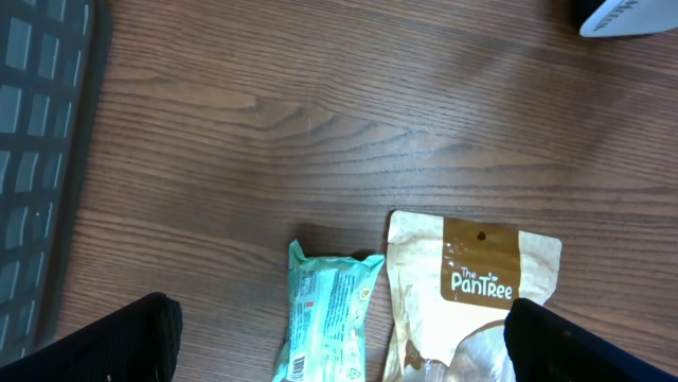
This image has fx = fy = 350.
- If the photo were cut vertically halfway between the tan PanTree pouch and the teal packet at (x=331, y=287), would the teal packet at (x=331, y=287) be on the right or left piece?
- Left
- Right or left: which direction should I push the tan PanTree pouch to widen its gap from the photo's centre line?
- Right
